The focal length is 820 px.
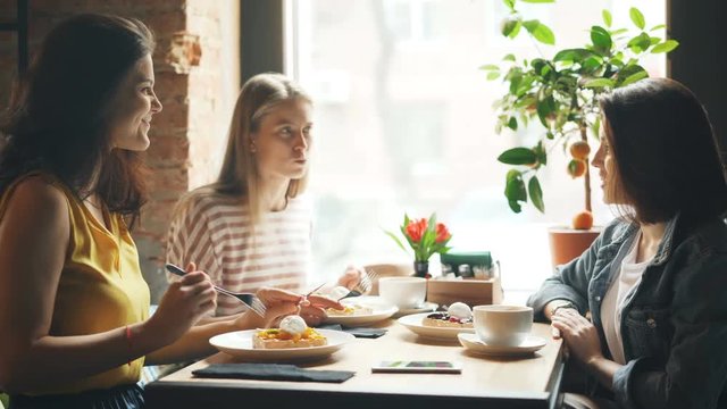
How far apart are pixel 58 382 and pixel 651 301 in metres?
1.12

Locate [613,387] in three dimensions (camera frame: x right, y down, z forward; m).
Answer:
(0.50, 0.37, 1.64)

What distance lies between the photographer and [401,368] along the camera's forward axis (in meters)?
1.40

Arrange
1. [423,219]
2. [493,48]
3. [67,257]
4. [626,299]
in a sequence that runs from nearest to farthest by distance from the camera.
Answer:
[67,257]
[626,299]
[423,219]
[493,48]

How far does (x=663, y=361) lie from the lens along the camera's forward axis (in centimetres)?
162

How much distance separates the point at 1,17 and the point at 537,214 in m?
1.87

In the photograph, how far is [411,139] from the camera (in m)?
2.94

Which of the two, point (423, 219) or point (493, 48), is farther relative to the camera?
point (493, 48)

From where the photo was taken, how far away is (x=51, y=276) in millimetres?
1370

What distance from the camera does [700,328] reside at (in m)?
1.49

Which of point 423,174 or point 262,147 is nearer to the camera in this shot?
point 262,147

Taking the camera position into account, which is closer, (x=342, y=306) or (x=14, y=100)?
(x=14, y=100)

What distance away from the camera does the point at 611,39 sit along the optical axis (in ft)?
7.94

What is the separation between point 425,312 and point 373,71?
1247mm

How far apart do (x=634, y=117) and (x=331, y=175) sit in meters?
1.46

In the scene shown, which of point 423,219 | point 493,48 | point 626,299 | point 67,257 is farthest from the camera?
point 493,48

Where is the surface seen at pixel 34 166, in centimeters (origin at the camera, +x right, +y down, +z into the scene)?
(-58, -7, 146)

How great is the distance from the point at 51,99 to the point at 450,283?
3.45 ft

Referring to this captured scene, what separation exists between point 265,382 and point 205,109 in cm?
158

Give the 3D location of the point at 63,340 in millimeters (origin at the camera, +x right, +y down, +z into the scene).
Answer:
(-499, 225, 1363)

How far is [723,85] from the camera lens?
259cm

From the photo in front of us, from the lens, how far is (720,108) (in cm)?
258

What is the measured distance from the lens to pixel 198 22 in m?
2.69
